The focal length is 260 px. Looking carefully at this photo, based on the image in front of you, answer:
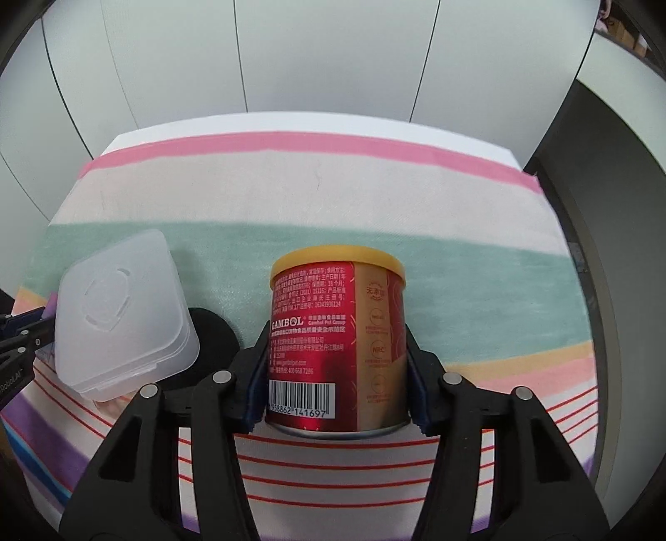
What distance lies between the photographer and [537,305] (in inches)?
5.41

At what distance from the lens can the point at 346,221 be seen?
160 millimetres

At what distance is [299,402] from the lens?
7.4 centimetres

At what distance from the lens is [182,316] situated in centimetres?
9.1

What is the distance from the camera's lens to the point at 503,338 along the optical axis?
12.6 cm

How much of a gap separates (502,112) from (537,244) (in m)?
0.596

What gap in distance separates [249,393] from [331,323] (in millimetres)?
37

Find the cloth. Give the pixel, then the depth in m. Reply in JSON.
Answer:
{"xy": [333, 200], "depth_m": 0.168}

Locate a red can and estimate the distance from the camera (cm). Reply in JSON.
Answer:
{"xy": [337, 346], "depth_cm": 7.9}

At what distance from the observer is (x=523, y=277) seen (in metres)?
0.148

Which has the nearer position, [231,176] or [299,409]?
[299,409]

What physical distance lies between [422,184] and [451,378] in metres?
0.149

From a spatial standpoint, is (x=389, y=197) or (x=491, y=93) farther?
(x=491, y=93)

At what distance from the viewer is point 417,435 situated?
0.332ft

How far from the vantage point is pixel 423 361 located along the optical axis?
0.088 m

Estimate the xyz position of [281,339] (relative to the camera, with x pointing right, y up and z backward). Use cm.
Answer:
(-1.8, -2.7, -8.7)

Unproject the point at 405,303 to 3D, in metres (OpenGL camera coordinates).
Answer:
(0.039, -0.021, -0.135)

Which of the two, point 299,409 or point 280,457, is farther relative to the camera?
point 280,457

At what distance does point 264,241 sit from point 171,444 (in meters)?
0.120
